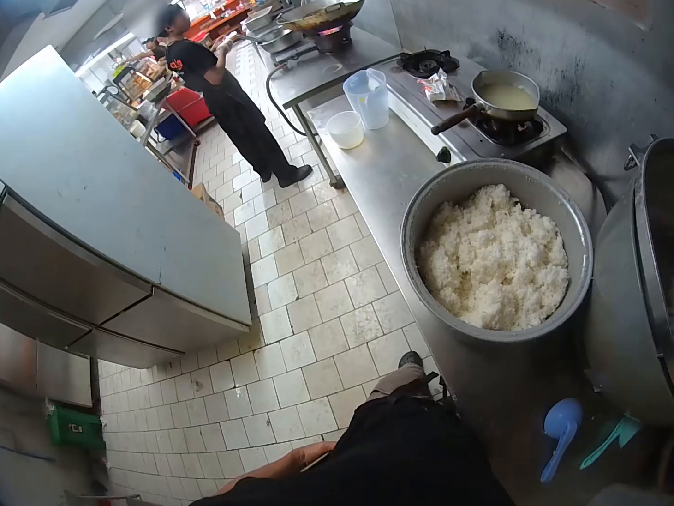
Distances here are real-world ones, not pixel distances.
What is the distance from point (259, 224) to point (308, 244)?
0.502m

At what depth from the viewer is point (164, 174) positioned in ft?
3.861

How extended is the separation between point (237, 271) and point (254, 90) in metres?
2.914

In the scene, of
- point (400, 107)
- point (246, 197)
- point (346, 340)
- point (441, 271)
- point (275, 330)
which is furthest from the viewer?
point (246, 197)

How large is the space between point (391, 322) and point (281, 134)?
2.049 meters

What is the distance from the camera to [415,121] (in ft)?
2.605

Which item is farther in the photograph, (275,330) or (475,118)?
(275,330)

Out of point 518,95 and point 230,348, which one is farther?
point 230,348

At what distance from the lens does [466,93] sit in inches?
28.57

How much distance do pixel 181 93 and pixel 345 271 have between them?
2.594 metres

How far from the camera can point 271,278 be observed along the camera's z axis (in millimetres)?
1812

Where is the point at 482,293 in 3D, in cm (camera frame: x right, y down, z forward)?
(25.9, 7.4, 45.7)

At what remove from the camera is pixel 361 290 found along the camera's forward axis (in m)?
1.583

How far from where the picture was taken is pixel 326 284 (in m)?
1.658

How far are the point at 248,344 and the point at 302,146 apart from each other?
170.0 centimetres

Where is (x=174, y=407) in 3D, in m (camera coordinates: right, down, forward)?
(-1.174, 1.098, 1.554)

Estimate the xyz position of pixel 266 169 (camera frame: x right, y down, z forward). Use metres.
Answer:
(-0.560, -0.653, 2.129)

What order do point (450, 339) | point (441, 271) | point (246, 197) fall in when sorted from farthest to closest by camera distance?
point (246, 197)
point (450, 339)
point (441, 271)

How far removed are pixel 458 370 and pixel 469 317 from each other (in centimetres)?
16.6

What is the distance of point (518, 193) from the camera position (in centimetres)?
50.3

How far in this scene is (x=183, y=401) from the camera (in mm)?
1573

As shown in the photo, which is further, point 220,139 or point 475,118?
point 220,139

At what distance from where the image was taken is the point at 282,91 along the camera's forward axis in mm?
1367
